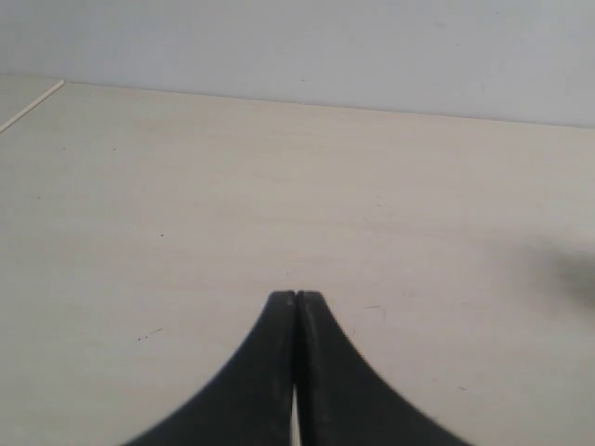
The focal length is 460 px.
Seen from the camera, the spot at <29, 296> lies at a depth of 14.1 inches.
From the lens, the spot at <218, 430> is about 2.4 inches away.
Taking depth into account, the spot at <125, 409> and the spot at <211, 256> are 5.7 inches apart.
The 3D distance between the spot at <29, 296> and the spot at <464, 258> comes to 14.4 inches.
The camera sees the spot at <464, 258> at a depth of 16.5 inches.
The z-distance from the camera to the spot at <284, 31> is 25.2 inches.
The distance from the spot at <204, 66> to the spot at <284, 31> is 5.2 inches.
